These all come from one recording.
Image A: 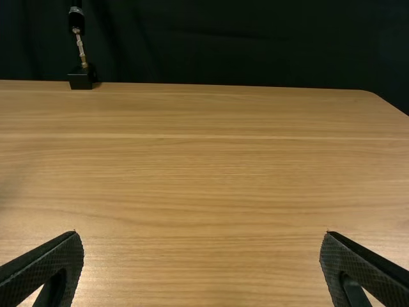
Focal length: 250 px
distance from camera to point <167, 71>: 26.9 inches
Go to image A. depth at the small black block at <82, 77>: 21.2 inches
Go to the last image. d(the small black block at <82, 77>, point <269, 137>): 16.4 inches
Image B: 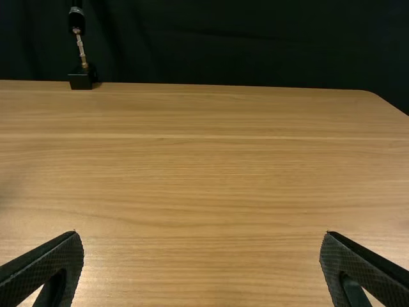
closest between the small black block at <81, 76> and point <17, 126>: point <17, 126>
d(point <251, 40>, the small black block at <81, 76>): 16.5 inches
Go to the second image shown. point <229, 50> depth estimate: 25.6 inches
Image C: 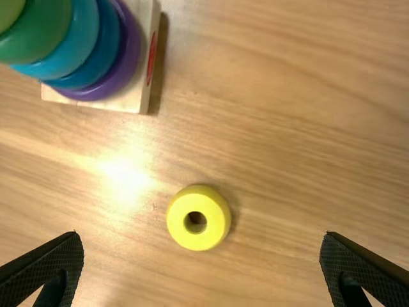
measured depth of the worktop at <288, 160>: 7.3 inches
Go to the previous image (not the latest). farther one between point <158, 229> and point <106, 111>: point <106, 111>
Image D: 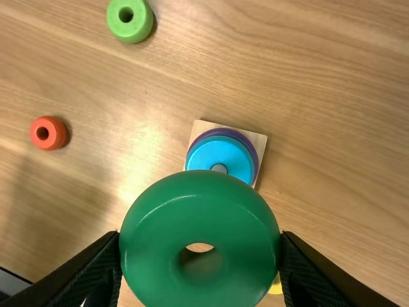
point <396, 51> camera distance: 10.3 inches
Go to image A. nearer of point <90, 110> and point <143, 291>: point <143, 291>
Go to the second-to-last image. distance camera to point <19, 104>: 8.6 inches
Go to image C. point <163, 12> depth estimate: 7.6 inches
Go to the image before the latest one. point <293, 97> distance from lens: 7.2 inches
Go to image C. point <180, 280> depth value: 8.2 inches
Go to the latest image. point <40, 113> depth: 12.8 inches
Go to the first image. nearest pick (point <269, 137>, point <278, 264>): point <278, 264>
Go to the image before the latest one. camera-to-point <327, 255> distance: 3.5 inches
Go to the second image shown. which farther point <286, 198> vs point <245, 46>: point <245, 46>
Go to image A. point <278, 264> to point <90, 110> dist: 16.4 inches
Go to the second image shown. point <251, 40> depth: 25.0 inches
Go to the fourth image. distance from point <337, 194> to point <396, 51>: 6.5 inches
